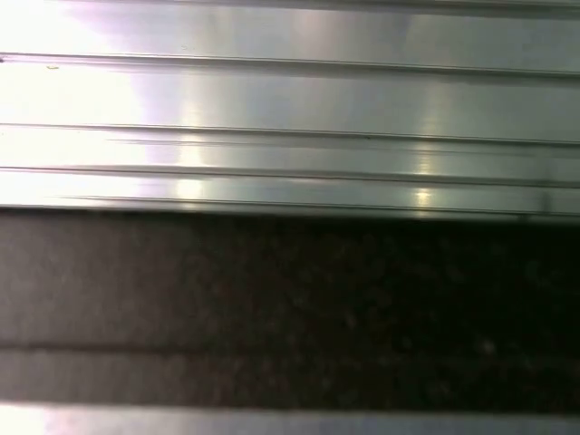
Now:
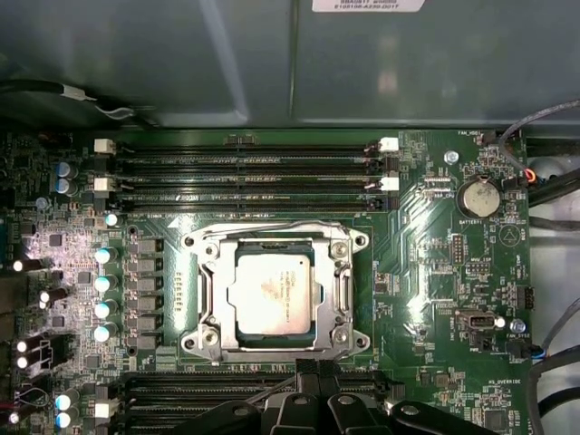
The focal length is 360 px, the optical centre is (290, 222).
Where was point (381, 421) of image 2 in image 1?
on the gripper
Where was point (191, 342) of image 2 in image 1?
out of view
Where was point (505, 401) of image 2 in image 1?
out of view
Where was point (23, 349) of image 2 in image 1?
out of view
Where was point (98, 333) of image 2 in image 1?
out of view
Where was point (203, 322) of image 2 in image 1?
out of view
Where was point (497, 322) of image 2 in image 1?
out of view
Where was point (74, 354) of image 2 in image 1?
out of view
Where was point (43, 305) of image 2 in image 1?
out of view
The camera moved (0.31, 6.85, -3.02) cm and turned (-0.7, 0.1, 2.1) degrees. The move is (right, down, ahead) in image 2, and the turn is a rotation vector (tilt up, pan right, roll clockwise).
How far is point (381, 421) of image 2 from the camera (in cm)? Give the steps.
In image 1: it moves with the camera, so can't triangulate
Depth ≈ 9.2 cm
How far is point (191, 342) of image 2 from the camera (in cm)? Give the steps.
In image 1: out of view, so can't triangulate
Depth ≈ 19.7 cm
